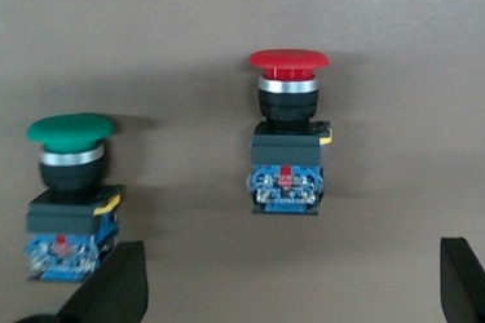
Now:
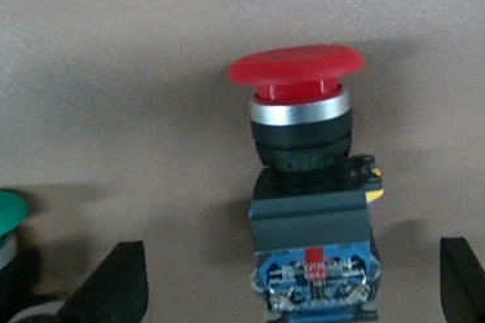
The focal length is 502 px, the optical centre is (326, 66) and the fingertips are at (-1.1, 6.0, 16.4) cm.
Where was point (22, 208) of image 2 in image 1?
[110, 128]
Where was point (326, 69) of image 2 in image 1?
[308, 63]
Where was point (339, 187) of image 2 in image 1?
[305, 133]
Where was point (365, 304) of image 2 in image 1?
[312, 205]
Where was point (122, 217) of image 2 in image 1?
[169, 141]
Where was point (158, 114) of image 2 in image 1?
[199, 80]
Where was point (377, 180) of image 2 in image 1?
[327, 132]
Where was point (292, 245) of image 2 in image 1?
[273, 163]
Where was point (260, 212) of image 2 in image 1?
[257, 142]
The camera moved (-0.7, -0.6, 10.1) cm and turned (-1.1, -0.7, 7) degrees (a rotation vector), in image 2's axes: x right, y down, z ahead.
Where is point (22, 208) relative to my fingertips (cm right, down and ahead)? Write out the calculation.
Match in image 1: (110, 128)
Lens distortion: small
Corrected for the turn = (110, 128) rotated by (1.1, 0.7, -7) degrees = (126, 143)
Disparity in x = 126 - 22 = 104 px
Pixels from centre = 126 - 326 = -200 px
Depth = (focal length * move right - pixels from centre * move ahead) / disparity = (502 * (-0.7) - (-200) * 10.1) / 104 = (-351.4 - (-2020)) / 104 = 1668.6 / 104 = 16.0 cm
Right of the camera ~ -9.8 cm
Down from the camera ~ 4.6 cm
Offset = (right, down, depth) - fingertips = (-9.8, 4.6, 16.0) - (-1.1, 6.0, 16.4) = (-8.7, -1.4, -0.4) cm
Between the fingers? no
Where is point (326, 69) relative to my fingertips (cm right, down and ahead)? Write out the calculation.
Match in image 1: (308, 63)
Lens distortion: small, but the shift is too small to rely on once the turn is undone
Depth by eye ~ 14.6 cm
Right of the camera = (x - centre x) * depth / focal length = (326 - 326) * 14.6 / 502 = 0.0 cm
Down from the camera = (y - centre y) * depth / focal length = (69 - 66) * 14.6 / 502 = 0.1 cm
Offset = (right, down, depth) - fingertips = (0.0, 0.1, 14.6) - (-1.1, 6.0, 16.4) = (1.1, -5.9, -1.8) cm
Between the fingers? no
